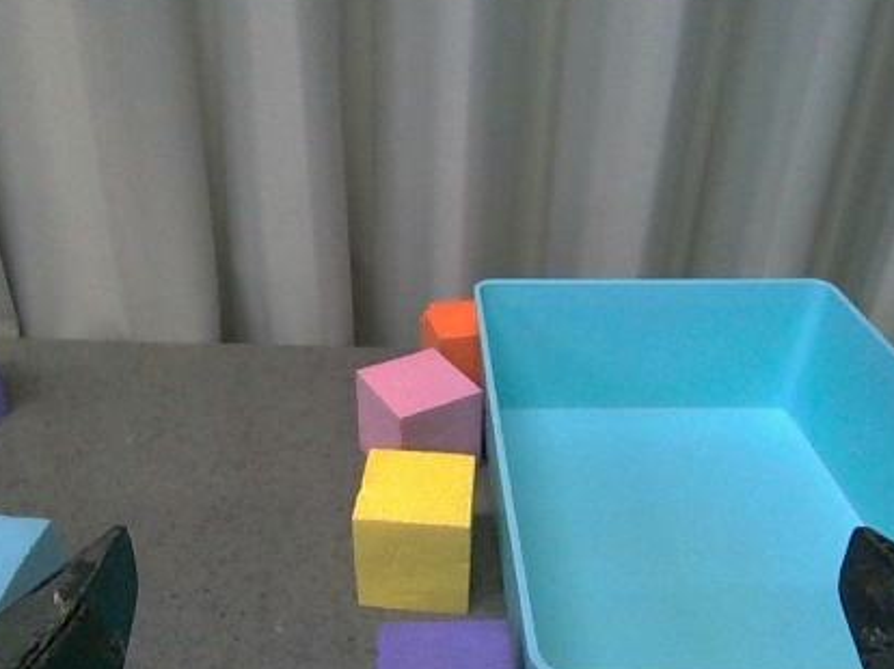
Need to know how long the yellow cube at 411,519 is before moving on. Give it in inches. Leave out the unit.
3
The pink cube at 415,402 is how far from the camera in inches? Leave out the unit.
21
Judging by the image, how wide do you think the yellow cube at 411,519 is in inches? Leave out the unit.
2
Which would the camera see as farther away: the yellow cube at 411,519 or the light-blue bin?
light-blue bin
